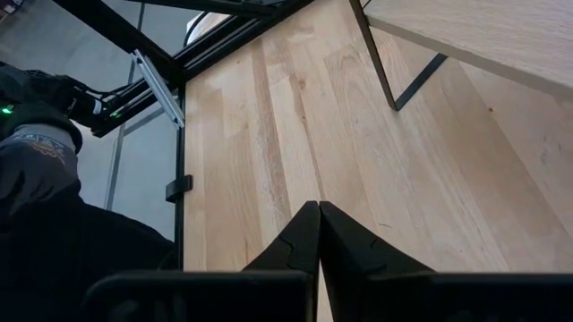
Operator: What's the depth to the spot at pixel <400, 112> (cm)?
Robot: Around 33.0 cm.
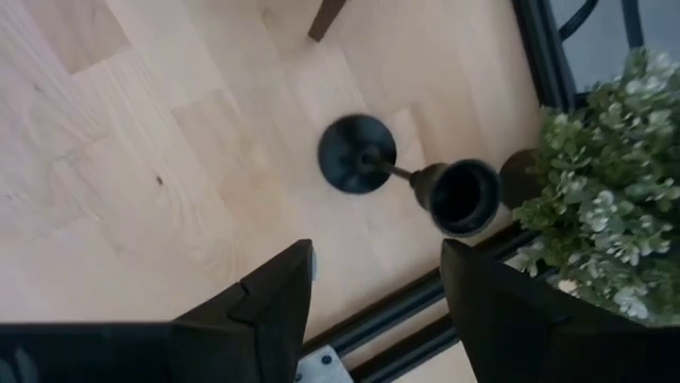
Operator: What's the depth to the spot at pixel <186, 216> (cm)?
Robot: Around 27.7 cm.
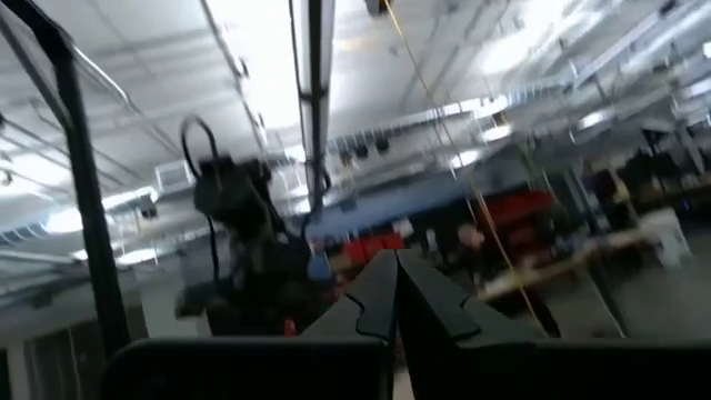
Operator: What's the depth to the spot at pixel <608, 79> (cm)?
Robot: Around 414.5 cm.
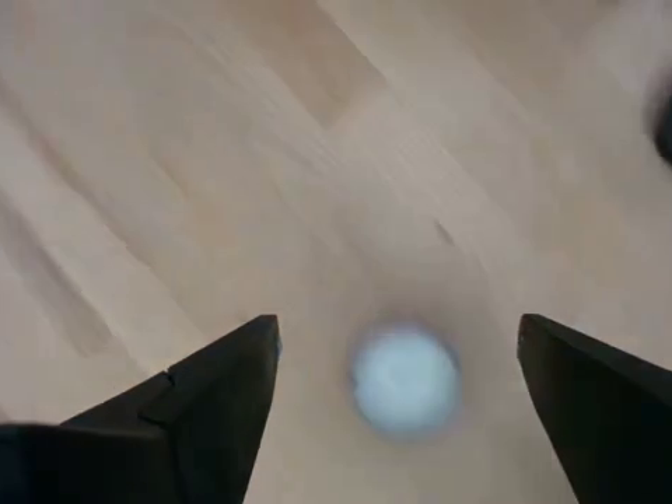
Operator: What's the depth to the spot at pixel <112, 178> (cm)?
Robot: Around 29.8 cm.
